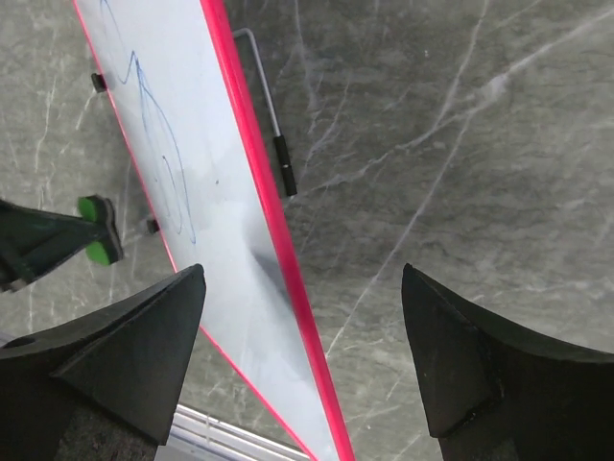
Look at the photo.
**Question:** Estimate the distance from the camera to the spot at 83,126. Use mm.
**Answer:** ~420 mm

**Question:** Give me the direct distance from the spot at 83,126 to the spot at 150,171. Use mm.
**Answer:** ~170 mm

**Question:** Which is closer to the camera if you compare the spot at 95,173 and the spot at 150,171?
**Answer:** the spot at 150,171

